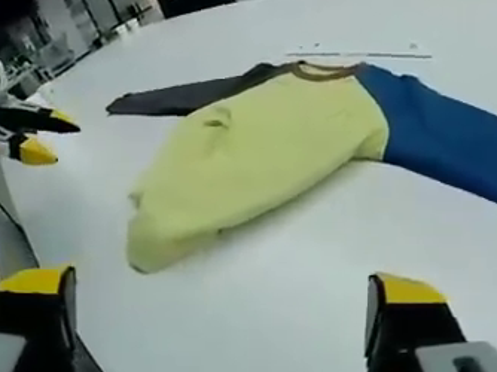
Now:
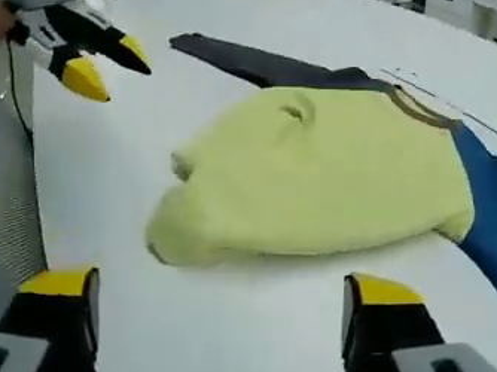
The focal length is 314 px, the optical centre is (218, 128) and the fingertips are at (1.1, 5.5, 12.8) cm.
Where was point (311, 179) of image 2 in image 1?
[239, 166]
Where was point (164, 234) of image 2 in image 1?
[139, 252]
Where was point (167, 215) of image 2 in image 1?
[133, 235]
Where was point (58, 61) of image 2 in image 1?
[14, 148]
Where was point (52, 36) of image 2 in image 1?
[3, 132]
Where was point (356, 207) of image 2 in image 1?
[280, 171]
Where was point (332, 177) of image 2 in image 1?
[256, 158]
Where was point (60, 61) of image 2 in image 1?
[15, 147]
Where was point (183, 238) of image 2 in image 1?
[151, 247]
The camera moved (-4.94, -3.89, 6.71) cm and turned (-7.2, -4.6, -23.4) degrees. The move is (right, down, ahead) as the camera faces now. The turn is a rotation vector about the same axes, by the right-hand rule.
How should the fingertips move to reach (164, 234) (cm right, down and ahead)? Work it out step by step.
Match in image 1: (139, 252)
Lens distortion: significant, but it mostly cancels in the depth
With the camera's turn undone = (139, 252) rotated by (7.2, 4.6, 23.4) degrees = (134, 173)
Disparity in y = 173 - 234 = -61 px
Pixels from centre = 173 - 128 = 45 px
Depth = (focal length * move down - pixels from centre * move ahead) / disparity = (314 * (-3.89) - 45 * 6.71) / (-61) = (-1221.46 - 301.95) / (-61) = -1523.41 / (-61) = 25.0 cm
Right of the camera ~ -4.5 cm
Down from the camera ~ 8.8 cm
From the fingertips = (right, down, depth) - fingertips = (-4.5, 8.8, 25.0) - (1.1, 5.5, 12.8) = (-5.6, 3.3, 12.2) cm
If I closed now, would that point be between the fingertips? no
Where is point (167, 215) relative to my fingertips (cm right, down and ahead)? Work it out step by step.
Match in image 1: (133, 235)
Lens distortion: small
With the camera's turn undone = (133, 235) rotated by (7.2, 4.6, 23.4) degrees = (135, 157)
Disparity in y = 157 - 215 = -58 px
Pixels from centre = 157 - 128 = 29 px
Depth = (focal length * move down - pixels from centre * move ahead) / disparity = (314 * (-3.89) - 29 * 6.71) / (-58) = (-1221.46 - 194.59) / (-58) = -1416.05 / (-58) = 24.4 cm
Right of the camera ~ -4.1 cm
Down from the camera ~ 7.0 cm
From the fingertips = (right, down, depth) - fingertips = (-4.1, 7.0, 24.4) - (1.1, 5.5, 12.8) = (-5.2, 1.5, 11.6) cm
If I closed now, would that point be between the fingertips? no
